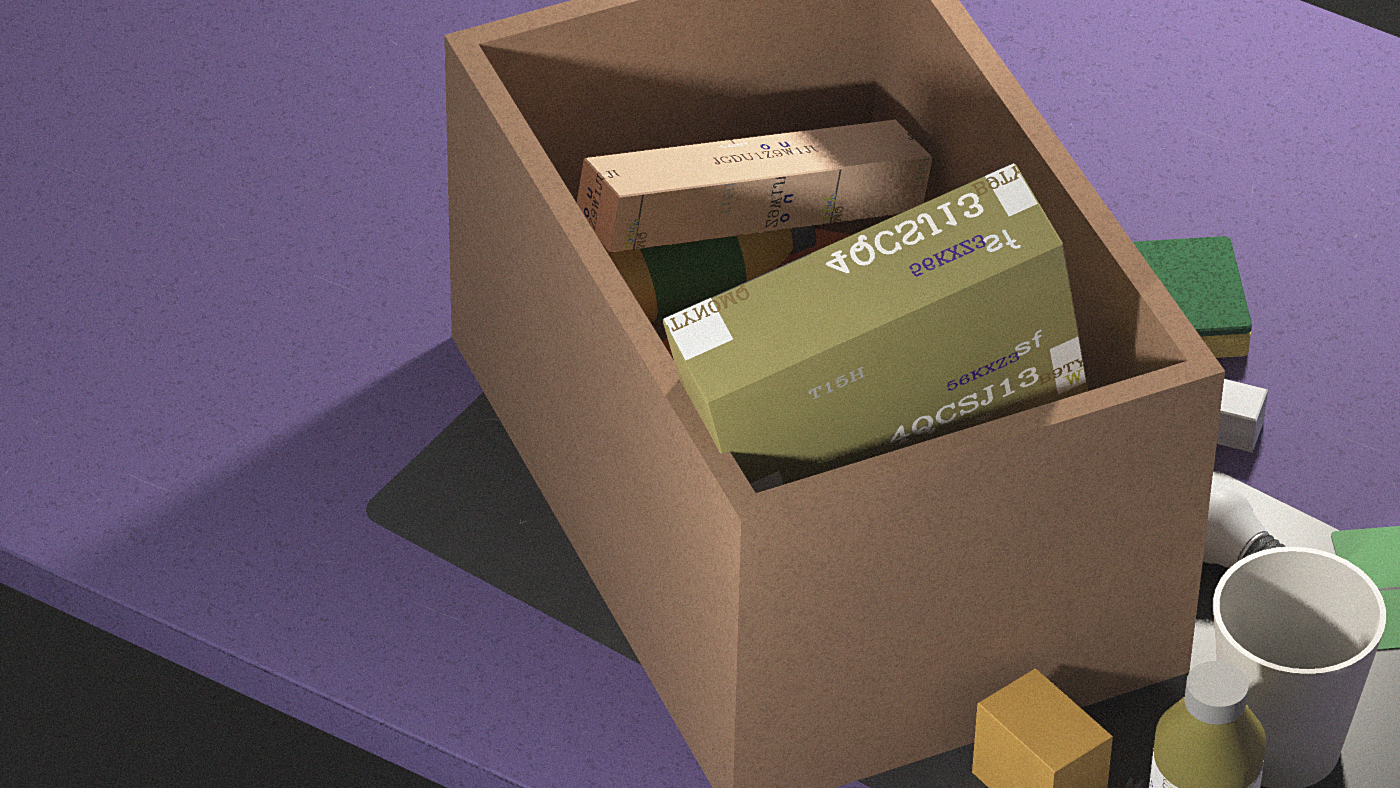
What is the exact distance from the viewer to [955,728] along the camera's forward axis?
108.03 inches

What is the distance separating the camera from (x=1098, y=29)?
3.154 meters

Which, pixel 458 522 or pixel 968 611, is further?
pixel 458 522

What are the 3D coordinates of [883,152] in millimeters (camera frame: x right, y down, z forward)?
(98, -129, 2865)

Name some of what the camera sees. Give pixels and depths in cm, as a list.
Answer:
- box [752, 185]: 282.0 cm

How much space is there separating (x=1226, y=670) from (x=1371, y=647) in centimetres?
9.2

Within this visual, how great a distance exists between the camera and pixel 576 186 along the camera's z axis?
2.904 metres

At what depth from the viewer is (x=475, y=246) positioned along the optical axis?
2866mm

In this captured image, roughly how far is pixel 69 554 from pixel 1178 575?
1.923 feet

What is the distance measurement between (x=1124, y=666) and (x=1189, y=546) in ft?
0.272

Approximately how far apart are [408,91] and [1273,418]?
54.5cm

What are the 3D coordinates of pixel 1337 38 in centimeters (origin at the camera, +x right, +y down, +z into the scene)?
(37.3, -20.8, 315.1)

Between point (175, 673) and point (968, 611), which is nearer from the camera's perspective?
point (968, 611)

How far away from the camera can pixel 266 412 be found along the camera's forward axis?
9.579 feet

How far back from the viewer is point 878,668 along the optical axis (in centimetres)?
268.4

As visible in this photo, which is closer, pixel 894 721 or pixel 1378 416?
pixel 894 721

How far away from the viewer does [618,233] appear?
279.4 centimetres

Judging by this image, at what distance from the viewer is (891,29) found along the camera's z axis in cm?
290.0
